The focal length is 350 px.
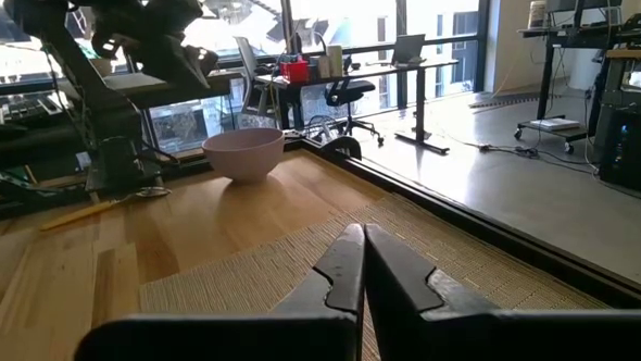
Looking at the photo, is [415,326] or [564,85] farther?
[564,85]

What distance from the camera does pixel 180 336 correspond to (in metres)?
0.035

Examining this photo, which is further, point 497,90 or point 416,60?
point 497,90

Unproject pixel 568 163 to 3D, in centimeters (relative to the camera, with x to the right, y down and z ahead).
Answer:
(206.3, -13.9, 283.6)

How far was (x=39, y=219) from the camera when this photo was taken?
0.597 m

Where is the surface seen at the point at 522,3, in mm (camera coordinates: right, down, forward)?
(2600, -2278, 4397)

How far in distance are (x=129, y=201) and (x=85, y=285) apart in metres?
0.239

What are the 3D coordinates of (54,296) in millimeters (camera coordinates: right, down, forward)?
(-296, 129, 403)

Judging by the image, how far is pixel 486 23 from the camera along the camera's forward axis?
456.9 centimetres

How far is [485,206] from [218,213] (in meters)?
2.147

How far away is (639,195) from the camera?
226.8 cm

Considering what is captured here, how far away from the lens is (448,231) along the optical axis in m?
0.448

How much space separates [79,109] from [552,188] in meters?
2.786

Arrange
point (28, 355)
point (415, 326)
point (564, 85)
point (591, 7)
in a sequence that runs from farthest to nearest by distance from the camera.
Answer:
point (564, 85) > point (591, 7) > point (28, 355) > point (415, 326)

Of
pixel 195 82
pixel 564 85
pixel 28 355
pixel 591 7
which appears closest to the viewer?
pixel 28 355

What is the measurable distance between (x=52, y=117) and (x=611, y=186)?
314.9 cm

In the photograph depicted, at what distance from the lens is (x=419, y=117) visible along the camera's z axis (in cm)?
337.5

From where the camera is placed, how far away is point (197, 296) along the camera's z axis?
0.380m

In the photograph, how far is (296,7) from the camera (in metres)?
3.545

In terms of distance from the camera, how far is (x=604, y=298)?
31.3cm

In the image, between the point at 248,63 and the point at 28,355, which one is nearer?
the point at 28,355

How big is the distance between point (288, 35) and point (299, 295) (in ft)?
12.533

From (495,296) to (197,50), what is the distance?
1.555 ft
